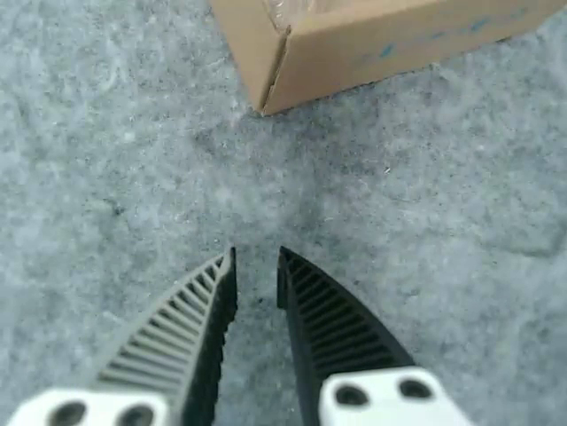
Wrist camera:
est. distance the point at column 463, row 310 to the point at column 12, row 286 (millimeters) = 164
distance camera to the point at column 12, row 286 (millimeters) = 136
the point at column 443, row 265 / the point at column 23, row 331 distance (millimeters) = 153
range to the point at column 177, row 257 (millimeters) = 144
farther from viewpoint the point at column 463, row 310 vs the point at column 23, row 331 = point at column 463, row 310
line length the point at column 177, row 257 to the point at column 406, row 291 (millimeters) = 87
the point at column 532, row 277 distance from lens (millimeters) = 162
